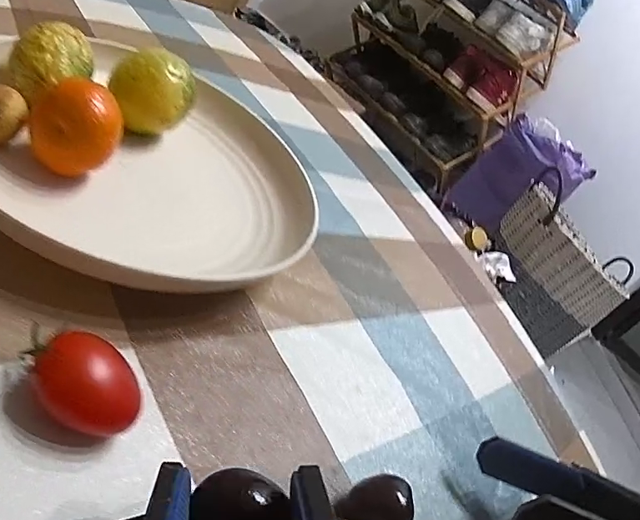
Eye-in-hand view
[INFO] farther target (point (183, 517), the shoe rack at (471, 32)): shoe rack at (471, 32)
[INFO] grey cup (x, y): No grey cup in view.
[INFO] can see the cream plate: Yes.
[INFO] depth of point (68, 67) (centimetres): 21.0
[INFO] woven basket (x, y): (554, 241)
